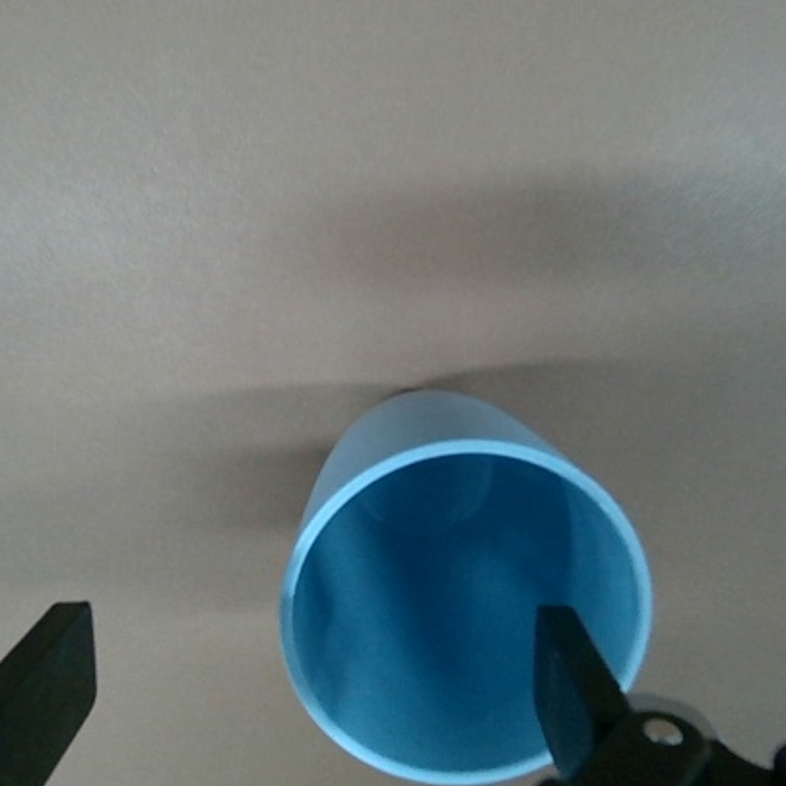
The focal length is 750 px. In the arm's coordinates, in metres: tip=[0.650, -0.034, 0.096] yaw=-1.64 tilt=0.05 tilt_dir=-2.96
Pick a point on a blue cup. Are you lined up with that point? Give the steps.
Blue cup: at (447, 523)
Going straight down, the gripper lands at: (314, 649)
Offset right in the image: about 0.042 m
Offset up in the image: about -0.006 m (measured in the arm's xy plane; from this camera angle, the point appears above the landing spot)
Image right, in the arm's axes = (cos(yaw), sin(yaw)) = (cos(-1.64), sin(-1.64)) = (-0.069, -0.998)
Image up, in the arm's axes = (-sin(yaw), cos(yaw)) = (0.998, -0.069)
Move = offset right * image right + offset up * image up = 0.042 * (-0.069, -0.998) + (-0.006) * (0.998, -0.069) = (-0.009, -0.042) m
Goal = tip + move = (0.650, -0.034) + (-0.009, -0.042) = (0.641, -0.076) m
Distance to move = sqrt((-0.009)^2 + (-0.042)^2) = 0.043 m
Lined up (within 0.02 m)? 0.043 >= 0.02, so no
